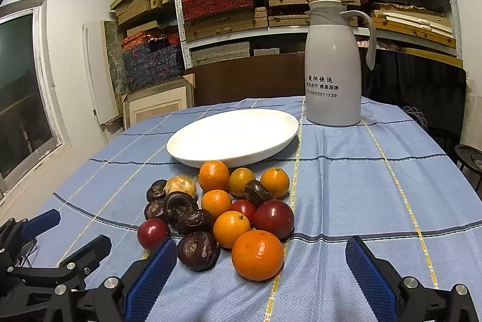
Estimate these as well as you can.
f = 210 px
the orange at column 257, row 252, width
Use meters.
0.044 m wide.

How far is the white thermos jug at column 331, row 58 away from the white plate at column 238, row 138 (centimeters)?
Looks like 26.3 cm.

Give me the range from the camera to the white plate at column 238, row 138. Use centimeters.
I'd estimate 42.9 cm.

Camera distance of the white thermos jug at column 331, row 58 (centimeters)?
The depth is 37.1 cm.

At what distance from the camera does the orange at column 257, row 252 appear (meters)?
It's roughly 0.162 m from the lens.

